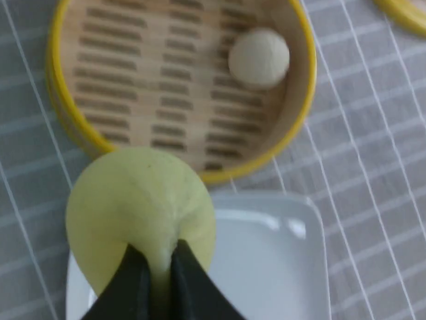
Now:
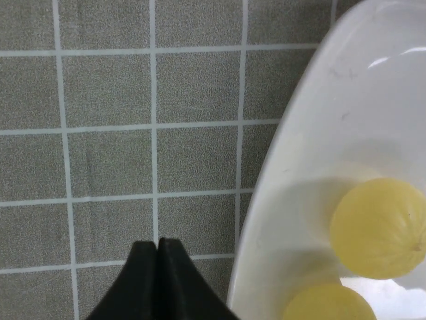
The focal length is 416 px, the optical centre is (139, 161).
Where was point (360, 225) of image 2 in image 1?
out of view
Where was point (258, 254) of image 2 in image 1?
out of view
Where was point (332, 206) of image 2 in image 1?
out of view
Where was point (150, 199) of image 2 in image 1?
out of view
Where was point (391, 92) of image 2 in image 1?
hidden
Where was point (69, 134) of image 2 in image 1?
out of view
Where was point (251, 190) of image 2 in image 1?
out of view
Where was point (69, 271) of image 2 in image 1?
out of view
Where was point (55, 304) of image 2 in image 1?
out of view
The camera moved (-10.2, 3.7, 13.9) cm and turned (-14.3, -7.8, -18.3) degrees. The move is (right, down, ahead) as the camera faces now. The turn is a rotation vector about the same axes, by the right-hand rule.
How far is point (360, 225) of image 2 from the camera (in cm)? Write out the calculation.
In image 1: out of view, so can't triangulate
Depth by eye ≈ 21.3 cm
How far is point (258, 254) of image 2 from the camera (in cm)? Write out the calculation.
In image 1: out of view, so can't triangulate
Depth by eye ≈ 23.4 cm
